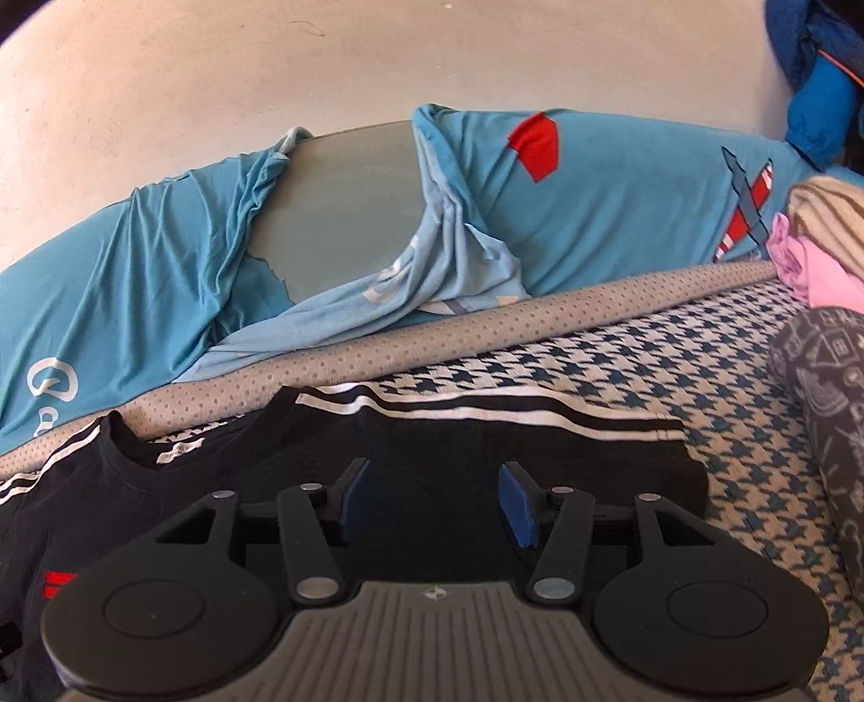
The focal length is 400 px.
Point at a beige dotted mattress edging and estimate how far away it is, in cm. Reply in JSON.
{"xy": [178, 405], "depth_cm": 25.8}
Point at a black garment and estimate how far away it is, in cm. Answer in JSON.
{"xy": [436, 452], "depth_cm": 21.0}
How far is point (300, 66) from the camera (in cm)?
26.6
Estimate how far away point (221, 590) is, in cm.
5.1
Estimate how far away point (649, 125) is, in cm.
30.7
